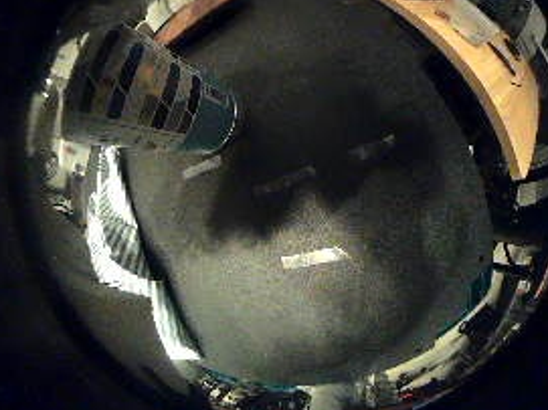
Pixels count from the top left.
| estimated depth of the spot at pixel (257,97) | 0.117 metres |
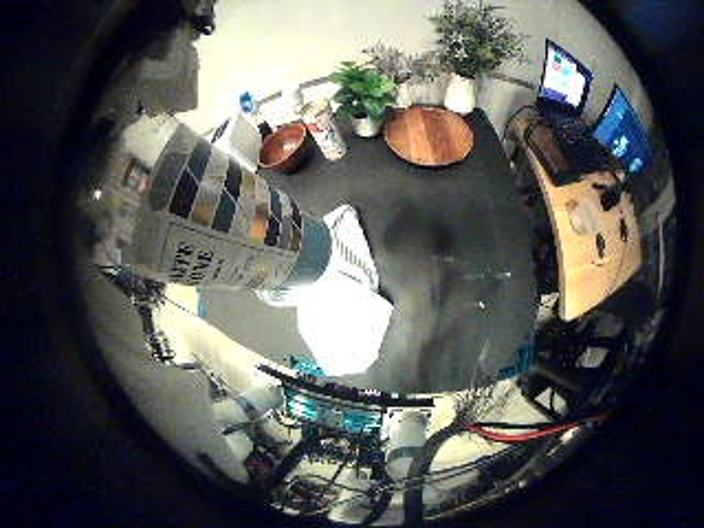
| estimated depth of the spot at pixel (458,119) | 0.428 metres |
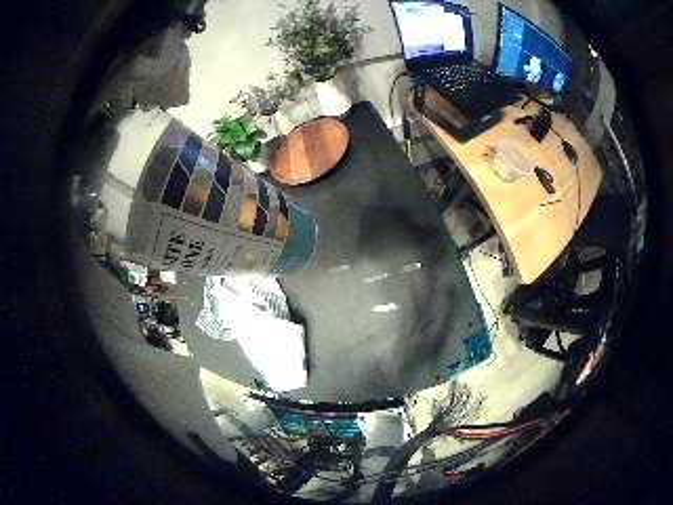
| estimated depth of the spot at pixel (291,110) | 0.536 metres |
